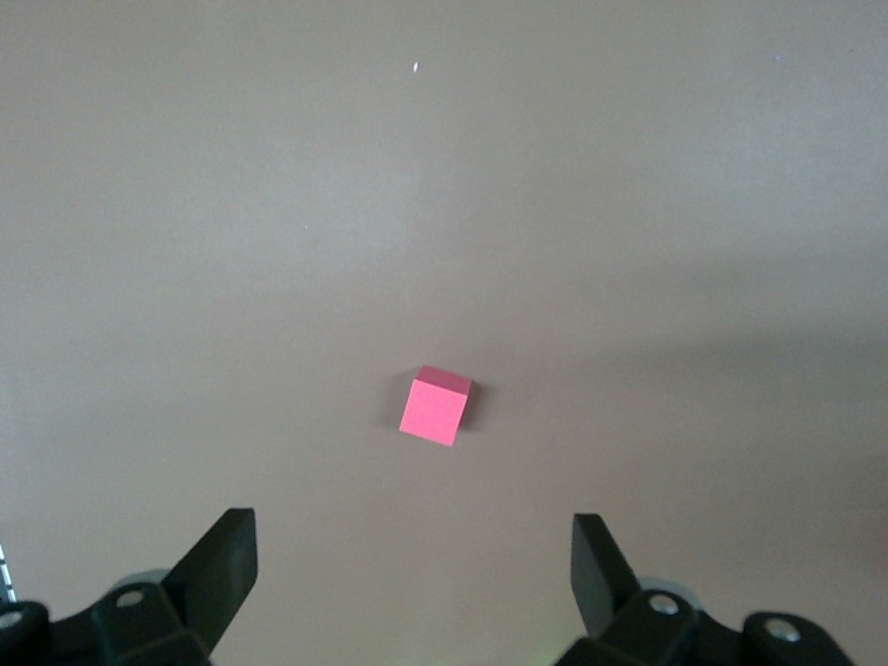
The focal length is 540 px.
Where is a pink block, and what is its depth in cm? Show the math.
Location: (439, 394)
Edge pixels: (425, 437), (445, 372)
Size in the image = sqrt((445 - 425)^2 + (437 - 372)^2) = 68 px
Real size ≈ 7.4 cm
Depth = focal length * real size / size in the image = 540 * 7.4 / 68 = 58.8 cm
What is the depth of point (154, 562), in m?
0.715
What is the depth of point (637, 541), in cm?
63.4
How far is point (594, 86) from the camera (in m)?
0.547
